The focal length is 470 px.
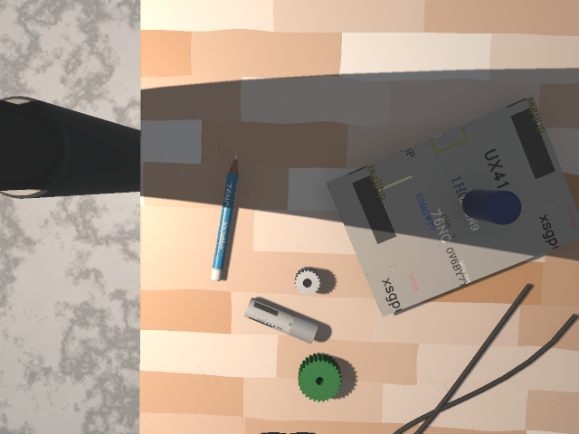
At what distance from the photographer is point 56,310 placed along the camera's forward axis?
1.28m

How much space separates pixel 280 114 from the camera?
1.382 feet

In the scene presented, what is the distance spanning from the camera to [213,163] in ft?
1.40

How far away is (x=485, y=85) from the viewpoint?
41.1cm

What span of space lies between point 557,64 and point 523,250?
0.533ft

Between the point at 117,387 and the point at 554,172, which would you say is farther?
the point at 117,387

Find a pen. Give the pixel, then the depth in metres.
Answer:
(225, 221), 0.421 metres

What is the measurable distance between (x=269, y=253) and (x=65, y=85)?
1051mm

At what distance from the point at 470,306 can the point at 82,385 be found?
1.19 m

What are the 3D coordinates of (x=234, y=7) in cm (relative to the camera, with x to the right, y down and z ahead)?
(-4.8, -18.4, 41.6)

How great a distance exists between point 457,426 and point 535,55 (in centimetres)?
33.8

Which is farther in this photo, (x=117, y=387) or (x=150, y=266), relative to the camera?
(x=117, y=387)

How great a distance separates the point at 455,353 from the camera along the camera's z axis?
0.43 meters

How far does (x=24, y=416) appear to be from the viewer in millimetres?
1307

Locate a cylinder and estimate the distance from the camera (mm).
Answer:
(492, 206), 347 mm

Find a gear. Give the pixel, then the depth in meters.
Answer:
[304,286], 0.415 meters

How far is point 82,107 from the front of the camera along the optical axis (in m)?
1.24

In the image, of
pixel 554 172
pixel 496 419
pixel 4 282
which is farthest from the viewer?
pixel 4 282

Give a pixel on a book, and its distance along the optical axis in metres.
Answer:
[428, 216], 0.408 metres

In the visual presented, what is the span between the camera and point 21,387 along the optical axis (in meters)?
1.30

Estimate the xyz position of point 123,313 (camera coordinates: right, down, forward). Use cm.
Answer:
(-44.6, 25.9, 127.2)

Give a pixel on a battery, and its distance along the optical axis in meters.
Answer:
[281,320], 0.417 meters
